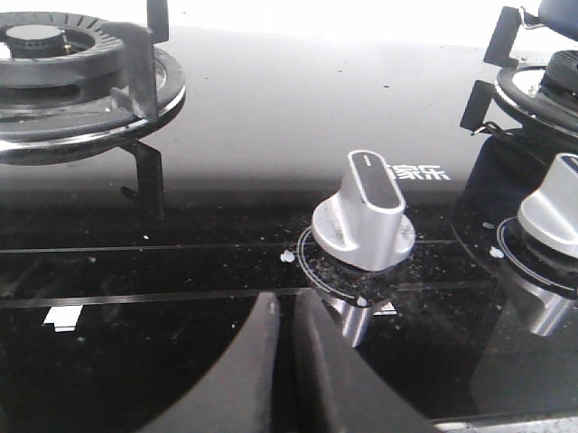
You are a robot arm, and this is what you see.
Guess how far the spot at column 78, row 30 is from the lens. 12.6 inches
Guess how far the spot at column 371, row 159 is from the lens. 7.3 inches
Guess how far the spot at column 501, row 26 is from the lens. 15.8 inches
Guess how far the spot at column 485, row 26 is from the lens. 23.9 inches
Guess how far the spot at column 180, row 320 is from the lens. 6.2 inches
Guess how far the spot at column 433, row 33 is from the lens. 22.0 inches
